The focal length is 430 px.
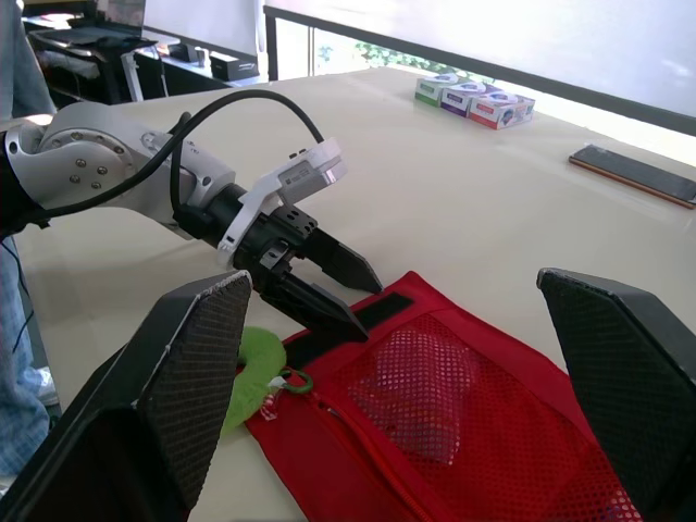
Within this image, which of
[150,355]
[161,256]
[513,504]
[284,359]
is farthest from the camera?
[161,256]

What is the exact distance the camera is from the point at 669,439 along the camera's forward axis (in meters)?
0.06

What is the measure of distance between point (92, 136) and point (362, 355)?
0.708 feet

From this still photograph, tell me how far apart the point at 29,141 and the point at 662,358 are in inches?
12.82

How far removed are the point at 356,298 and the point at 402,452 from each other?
0.13m

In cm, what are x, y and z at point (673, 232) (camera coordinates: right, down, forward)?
(33.9, -3.1, 44.1)

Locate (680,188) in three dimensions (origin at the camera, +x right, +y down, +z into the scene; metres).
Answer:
(0.398, -0.088, 0.508)

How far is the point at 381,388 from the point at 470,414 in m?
0.06

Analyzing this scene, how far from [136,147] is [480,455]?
27.2cm

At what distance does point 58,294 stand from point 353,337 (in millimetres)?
233

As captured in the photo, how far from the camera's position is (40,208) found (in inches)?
10.74

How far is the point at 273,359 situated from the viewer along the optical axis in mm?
270

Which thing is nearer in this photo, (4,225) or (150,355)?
(150,355)

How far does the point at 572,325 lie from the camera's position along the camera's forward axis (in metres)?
0.09

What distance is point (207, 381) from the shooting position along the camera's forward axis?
0.245ft

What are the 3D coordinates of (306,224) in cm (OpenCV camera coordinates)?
(-3.2, -2.6, 30.1)

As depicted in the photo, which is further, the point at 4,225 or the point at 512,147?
the point at 512,147

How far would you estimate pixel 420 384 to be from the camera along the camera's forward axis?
0.863 feet

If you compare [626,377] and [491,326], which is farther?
[491,326]

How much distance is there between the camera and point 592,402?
0.265 ft

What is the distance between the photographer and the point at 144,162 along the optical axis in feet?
0.87

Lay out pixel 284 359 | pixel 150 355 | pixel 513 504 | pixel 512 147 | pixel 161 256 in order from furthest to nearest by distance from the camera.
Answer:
pixel 512 147 → pixel 161 256 → pixel 284 359 → pixel 513 504 → pixel 150 355

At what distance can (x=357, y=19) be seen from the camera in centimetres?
107.9
